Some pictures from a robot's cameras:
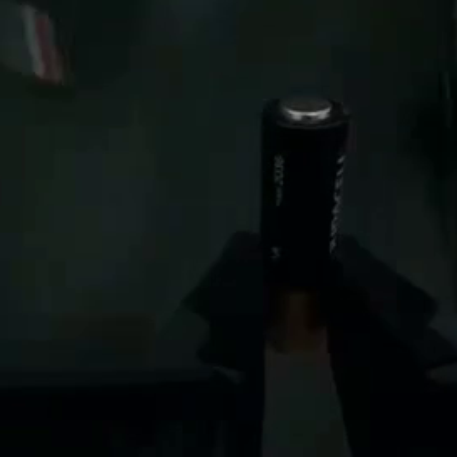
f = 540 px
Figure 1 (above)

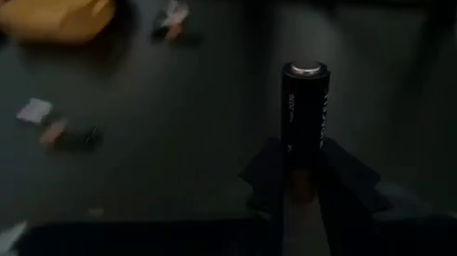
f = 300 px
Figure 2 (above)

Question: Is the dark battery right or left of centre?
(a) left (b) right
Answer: b

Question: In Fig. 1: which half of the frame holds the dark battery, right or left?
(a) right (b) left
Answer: a

